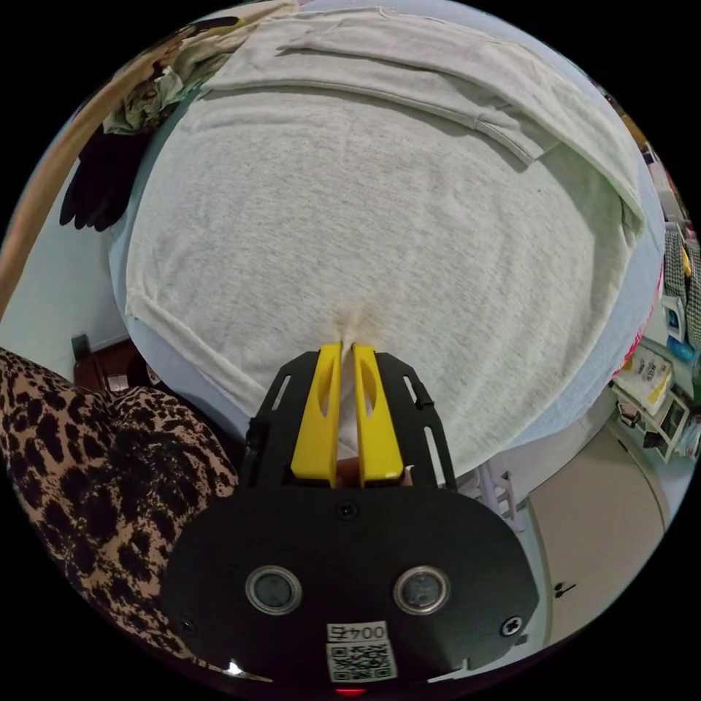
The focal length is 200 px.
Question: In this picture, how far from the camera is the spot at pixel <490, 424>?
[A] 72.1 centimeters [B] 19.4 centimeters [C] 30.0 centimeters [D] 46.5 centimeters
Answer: [B] 19.4 centimeters

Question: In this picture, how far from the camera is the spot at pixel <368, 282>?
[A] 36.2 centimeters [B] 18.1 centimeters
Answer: [B] 18.1 centimeters

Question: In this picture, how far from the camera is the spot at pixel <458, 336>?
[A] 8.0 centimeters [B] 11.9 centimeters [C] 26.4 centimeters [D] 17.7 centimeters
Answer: [D] 17.7 centimeters

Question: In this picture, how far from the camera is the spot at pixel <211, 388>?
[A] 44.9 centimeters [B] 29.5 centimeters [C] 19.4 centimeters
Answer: [B] 29.5 centimeters

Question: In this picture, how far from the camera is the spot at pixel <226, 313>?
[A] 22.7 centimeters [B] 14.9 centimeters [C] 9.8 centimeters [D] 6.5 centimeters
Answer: [A] 22.7 centimeters

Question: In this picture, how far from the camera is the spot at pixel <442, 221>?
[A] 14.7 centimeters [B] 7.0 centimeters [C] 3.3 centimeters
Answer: [A] 14.7 centimeters

